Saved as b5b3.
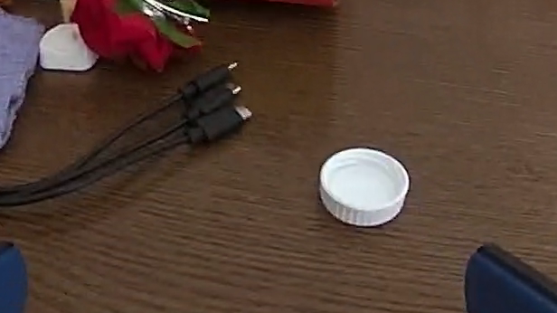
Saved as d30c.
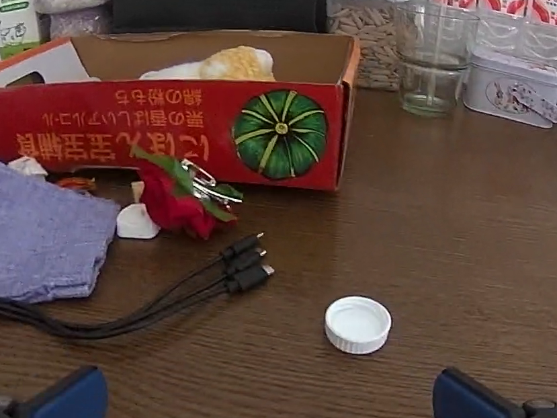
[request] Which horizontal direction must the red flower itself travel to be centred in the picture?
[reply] right
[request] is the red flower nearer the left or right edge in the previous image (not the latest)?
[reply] left
